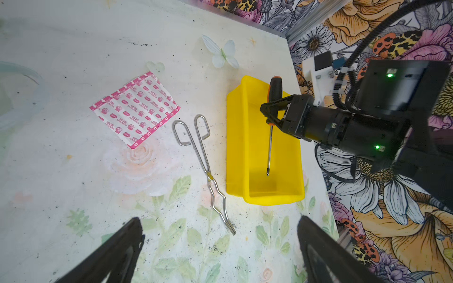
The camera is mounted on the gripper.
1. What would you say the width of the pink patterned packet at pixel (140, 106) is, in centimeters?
11.5 centimeters
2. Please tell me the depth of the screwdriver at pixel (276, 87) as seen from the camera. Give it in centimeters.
33.3 centimeters
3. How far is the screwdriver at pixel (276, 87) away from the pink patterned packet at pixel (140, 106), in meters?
0.267 meters
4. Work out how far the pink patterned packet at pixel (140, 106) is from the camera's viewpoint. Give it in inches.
11.1 inches
